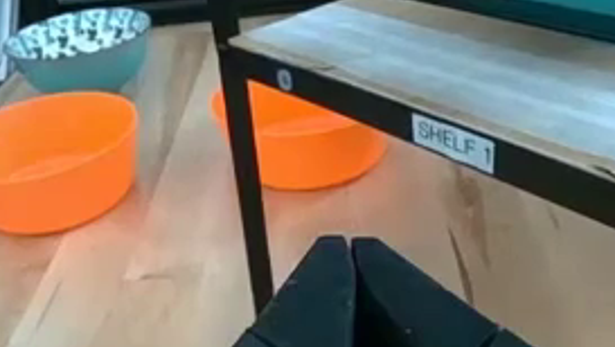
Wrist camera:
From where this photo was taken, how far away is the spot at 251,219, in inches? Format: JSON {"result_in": 11.2}
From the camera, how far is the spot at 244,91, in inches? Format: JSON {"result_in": 10.7}
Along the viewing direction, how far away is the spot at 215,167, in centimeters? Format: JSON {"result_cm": 48.2}
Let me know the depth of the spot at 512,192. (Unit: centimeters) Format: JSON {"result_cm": 41.7}
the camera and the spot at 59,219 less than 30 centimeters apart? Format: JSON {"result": false}
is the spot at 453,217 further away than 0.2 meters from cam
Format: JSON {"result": true}
